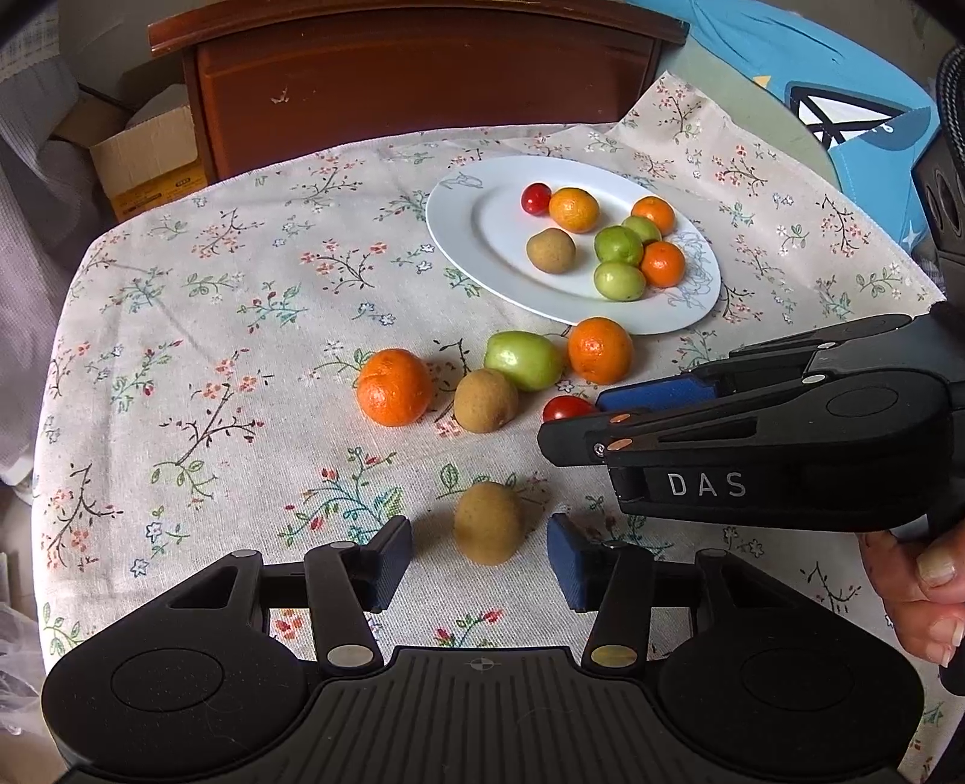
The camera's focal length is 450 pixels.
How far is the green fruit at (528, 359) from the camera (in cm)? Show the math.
Physical size ≈ 3.6 cm
Endpoints: (491, 336), (559, 380)
Size in the image = √((559 − 491)² + (380 − 336)²) = 81 px
Depth = focal length × physical size / size in the image = 450 × 3.6 / 81 = 20.0 cm
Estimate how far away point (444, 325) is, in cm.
22.8
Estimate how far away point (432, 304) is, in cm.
23.6
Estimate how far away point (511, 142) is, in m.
0.371
